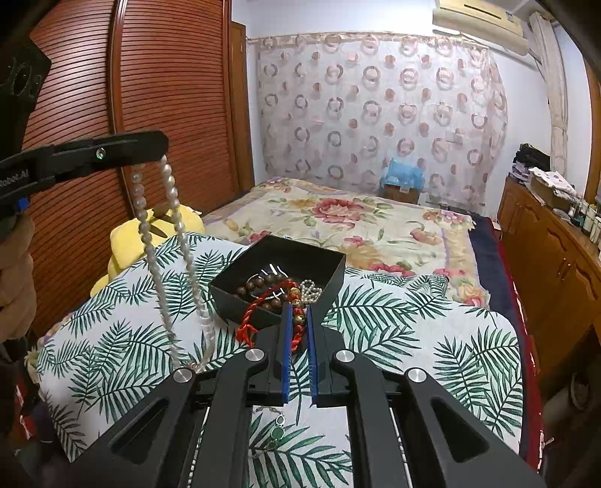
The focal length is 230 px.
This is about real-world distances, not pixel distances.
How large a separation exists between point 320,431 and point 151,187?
3.449ft

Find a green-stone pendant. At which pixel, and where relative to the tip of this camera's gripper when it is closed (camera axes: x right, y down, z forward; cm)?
[277, 436], offset (-2.1, 13.2, 3.5)

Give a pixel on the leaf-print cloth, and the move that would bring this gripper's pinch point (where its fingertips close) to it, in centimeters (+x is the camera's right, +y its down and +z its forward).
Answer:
[413, 330], offset (14.1, 6.0, 12.3)

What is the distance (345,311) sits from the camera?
0.29 m

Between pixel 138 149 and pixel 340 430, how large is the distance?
261mm

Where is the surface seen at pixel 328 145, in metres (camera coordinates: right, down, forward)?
(0.260, -0.985, 1.935)

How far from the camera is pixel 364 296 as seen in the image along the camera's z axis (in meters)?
0.31

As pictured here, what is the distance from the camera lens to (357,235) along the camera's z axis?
986mm

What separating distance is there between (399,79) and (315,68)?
730mm

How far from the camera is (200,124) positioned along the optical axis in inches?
38.98

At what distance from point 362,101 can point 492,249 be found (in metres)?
1.53

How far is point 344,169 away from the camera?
200.6cm

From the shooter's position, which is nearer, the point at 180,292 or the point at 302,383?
the point at 302,383

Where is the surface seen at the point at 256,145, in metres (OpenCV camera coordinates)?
(-0.444, -1.107, 2.175)

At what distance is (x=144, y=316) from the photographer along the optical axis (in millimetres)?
285

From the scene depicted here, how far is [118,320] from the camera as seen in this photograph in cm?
27.3

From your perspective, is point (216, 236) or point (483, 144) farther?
point (483, 144)

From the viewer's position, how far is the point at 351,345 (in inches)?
9.73

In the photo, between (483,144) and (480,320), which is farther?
(483,144)

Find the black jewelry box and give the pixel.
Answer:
[331,270]
